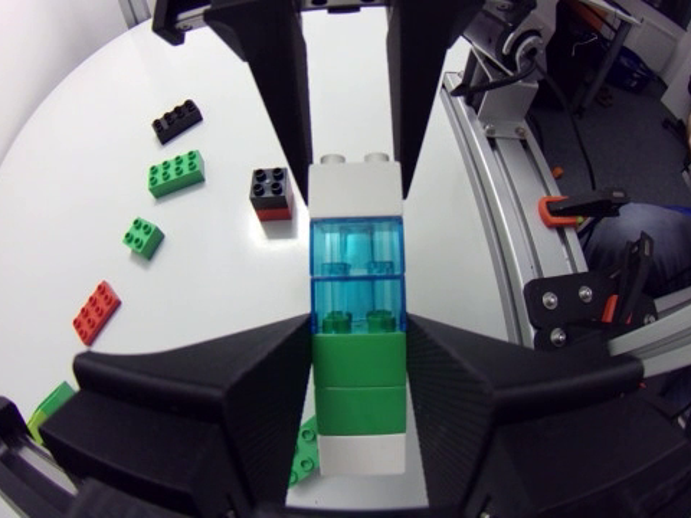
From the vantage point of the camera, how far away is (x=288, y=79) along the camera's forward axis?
93 mm

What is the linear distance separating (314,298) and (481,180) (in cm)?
25.3

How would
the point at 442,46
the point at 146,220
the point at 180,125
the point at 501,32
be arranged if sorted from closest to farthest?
1. the point at 442,46
2. the point at 501,32
3. the point at 146,220
4. the point at 180,125

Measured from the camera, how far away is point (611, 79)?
5.026 feet

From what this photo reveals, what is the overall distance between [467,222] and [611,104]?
2197mm

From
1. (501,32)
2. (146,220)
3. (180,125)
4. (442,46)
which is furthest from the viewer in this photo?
(180,125)

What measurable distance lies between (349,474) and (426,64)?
145 millimetres

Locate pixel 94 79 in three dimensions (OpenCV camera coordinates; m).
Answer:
(-0.527, -0.353, 0.448)

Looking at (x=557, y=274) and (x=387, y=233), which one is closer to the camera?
(x=387, y=233)

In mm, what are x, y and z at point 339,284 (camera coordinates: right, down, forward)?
(-2, 8, 108)

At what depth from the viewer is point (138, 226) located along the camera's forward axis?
0.28 m

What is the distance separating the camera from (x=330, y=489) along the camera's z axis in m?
0.20

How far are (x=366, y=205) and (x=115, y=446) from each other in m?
0.10

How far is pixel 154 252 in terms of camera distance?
287mm

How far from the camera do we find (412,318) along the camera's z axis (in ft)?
0.32

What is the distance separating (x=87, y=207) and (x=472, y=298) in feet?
1.46

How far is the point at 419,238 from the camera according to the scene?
0.946ft

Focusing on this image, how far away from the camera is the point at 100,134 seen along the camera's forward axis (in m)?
0.37

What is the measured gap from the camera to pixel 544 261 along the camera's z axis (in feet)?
0.77

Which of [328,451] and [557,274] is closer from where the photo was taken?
[328,451]

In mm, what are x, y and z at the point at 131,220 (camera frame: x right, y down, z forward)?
(-235, -37, 302)

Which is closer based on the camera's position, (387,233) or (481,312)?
(387,233)

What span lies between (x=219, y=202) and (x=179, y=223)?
4.8 centimetres
